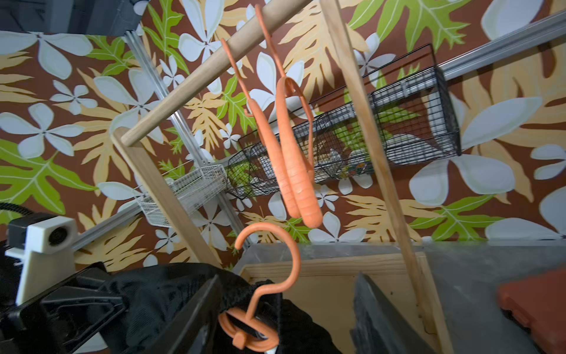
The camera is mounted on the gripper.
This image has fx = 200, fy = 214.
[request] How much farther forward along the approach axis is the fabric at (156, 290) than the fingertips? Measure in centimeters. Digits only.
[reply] 6.7
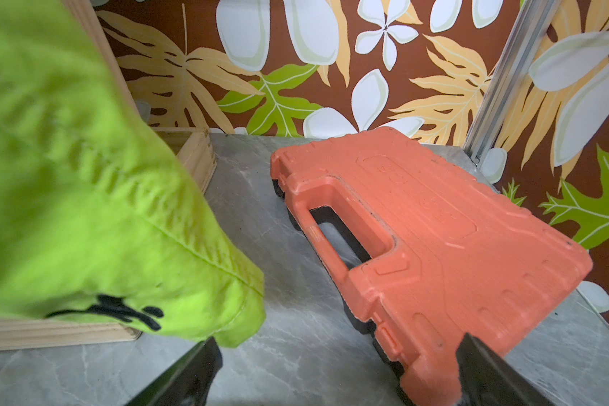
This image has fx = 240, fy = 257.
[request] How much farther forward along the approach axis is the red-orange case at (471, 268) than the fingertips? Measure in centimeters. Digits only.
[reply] 8.2
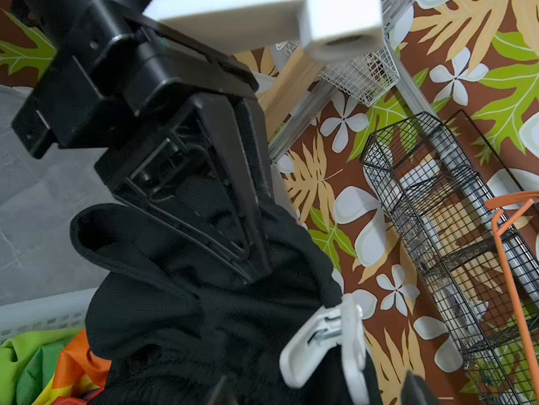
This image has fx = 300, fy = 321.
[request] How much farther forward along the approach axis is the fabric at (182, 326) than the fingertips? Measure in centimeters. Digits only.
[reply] 6.1
